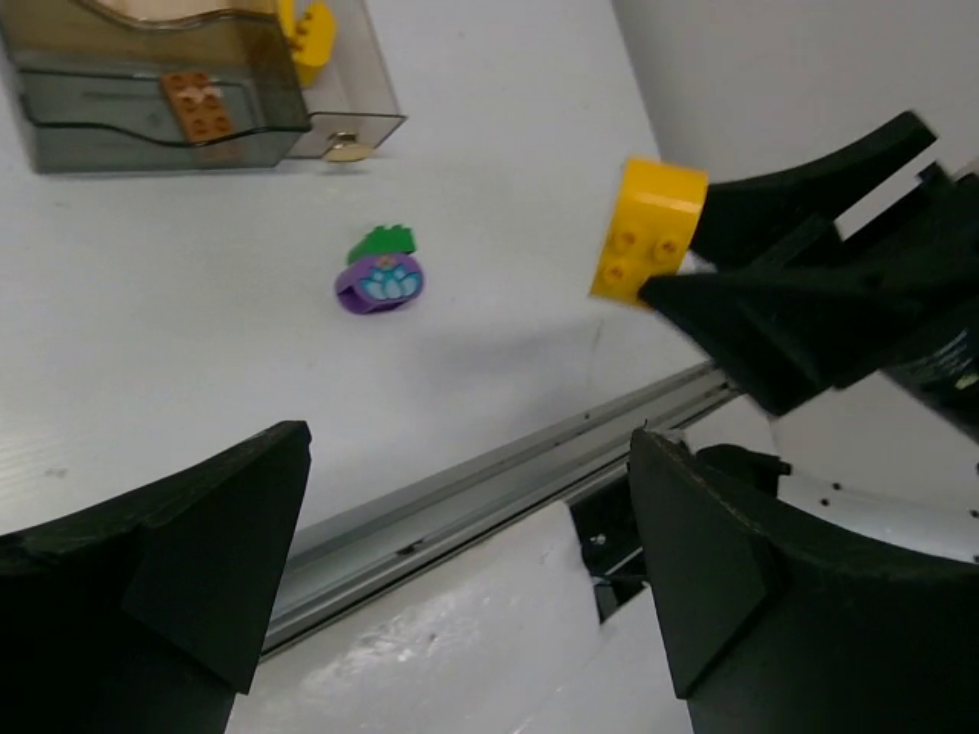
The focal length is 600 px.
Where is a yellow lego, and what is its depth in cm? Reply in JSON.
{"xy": [661, 198], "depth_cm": 21.9}
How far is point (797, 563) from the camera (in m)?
0.07
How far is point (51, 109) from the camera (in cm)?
36.5
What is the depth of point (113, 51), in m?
0.38
